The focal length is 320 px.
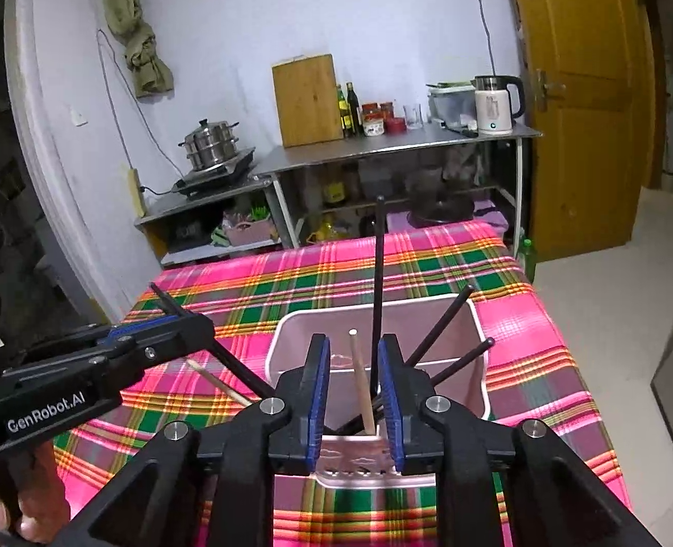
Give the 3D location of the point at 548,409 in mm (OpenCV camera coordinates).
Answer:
(209, 139, 244)

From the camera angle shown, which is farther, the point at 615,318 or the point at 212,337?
the point at 615,318

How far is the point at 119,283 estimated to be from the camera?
122.0 centimetres

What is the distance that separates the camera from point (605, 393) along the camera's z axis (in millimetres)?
788

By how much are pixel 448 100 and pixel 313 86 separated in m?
0.642

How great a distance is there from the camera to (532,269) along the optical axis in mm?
1313

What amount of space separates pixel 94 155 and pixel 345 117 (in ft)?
3.967

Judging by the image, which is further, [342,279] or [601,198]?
[601,198]

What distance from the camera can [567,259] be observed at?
140.5cm

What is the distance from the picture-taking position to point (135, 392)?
392 millimetres

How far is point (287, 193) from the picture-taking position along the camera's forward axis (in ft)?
4.347

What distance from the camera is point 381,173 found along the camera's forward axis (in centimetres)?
150.0

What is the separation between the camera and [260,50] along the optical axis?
1.287m

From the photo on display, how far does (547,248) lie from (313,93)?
4.662 feet

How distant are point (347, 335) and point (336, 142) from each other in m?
1.307

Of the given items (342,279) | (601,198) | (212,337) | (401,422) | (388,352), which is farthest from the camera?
(601,198)

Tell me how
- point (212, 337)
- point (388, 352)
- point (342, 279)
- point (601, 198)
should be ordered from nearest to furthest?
point (388, 352) < point (212, 337) < point (342, 279) < point (601, 198)

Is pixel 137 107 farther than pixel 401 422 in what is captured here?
Yes

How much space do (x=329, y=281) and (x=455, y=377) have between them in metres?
0.337

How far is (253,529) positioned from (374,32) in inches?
66.52

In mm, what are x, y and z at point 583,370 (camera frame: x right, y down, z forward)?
(939, 382, 904)

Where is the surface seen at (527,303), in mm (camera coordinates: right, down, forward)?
(253, 41, 366)

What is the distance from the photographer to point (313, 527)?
0.707 feet
